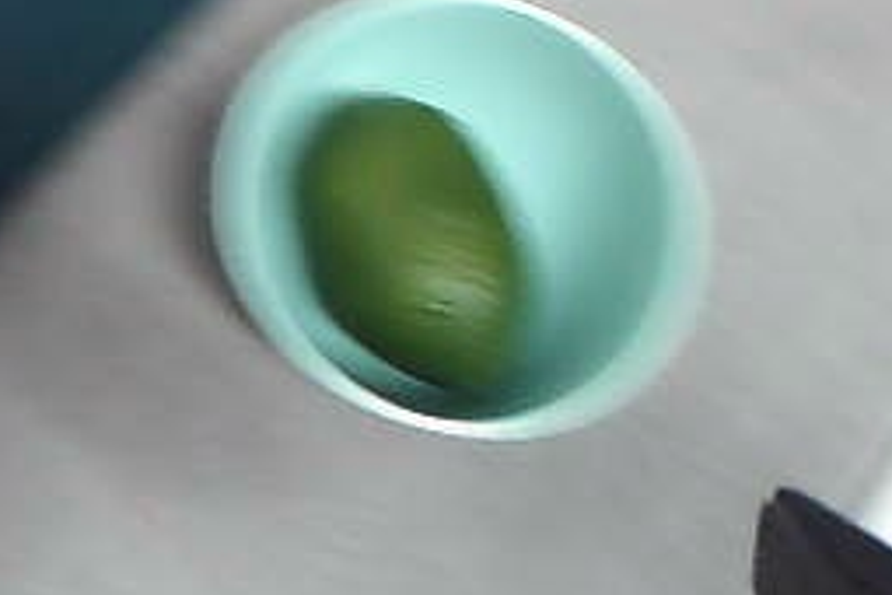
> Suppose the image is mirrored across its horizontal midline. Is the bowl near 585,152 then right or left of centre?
right
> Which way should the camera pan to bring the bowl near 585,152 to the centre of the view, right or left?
right
